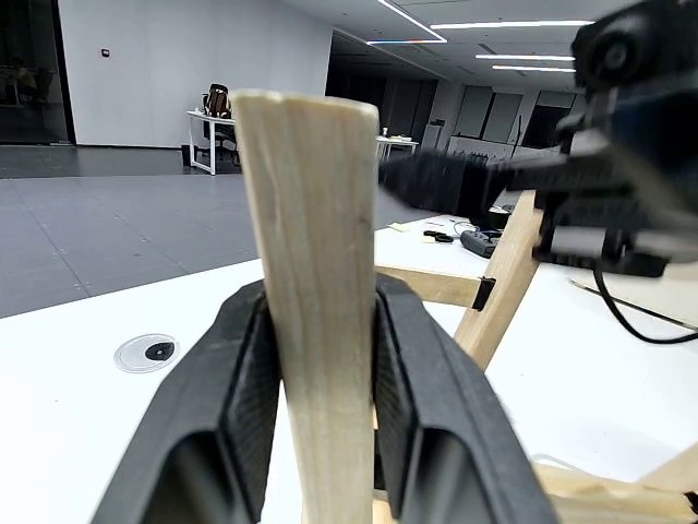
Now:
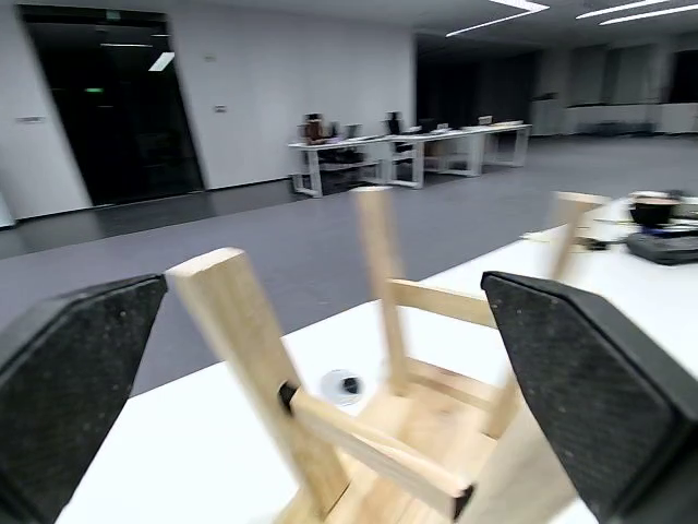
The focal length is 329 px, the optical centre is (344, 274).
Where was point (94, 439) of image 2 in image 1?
on the gripper
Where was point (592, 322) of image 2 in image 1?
on the gripper
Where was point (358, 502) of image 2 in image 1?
hidden
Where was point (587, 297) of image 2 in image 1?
on the gripper
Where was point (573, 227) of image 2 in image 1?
moved
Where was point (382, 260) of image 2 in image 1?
moved
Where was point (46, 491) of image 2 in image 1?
on the gripper
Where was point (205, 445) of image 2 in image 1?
out of view
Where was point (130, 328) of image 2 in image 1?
on the gripper
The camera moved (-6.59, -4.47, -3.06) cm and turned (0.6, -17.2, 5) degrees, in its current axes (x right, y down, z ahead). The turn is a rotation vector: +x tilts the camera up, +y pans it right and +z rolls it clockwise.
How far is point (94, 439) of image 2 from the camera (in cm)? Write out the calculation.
Match in image 1: it moves with the camera, so can't triangulate
Depth by eye ≈ 7.5 cm
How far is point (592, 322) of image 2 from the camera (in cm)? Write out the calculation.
Match in image 1: it moves with the camera, so can't triangulate
Depth by eye ≈ 6.5 cm
